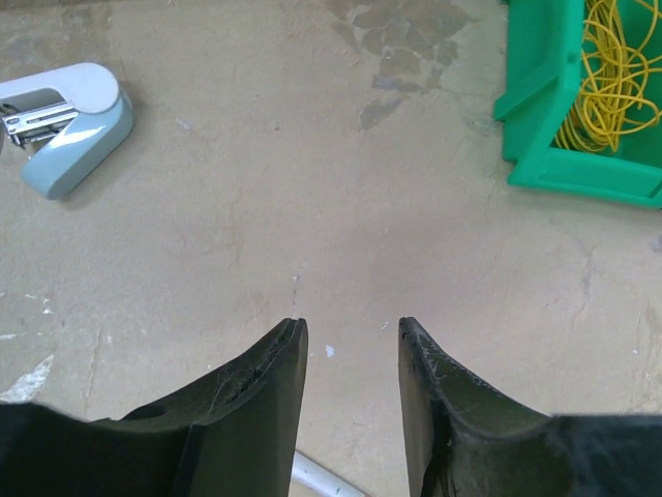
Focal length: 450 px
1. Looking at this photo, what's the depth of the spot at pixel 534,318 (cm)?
That's 29.0 cm.
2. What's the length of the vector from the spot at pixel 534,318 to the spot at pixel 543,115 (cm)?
Around 13.4 cm, point to point.
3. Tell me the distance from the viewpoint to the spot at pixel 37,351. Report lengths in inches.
9.5 in, roughly.
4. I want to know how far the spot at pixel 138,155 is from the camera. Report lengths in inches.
Estimated at 10.2 in.
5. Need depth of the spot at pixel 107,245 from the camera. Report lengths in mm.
Close to 252 mm.
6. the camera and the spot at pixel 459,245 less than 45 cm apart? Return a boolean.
True
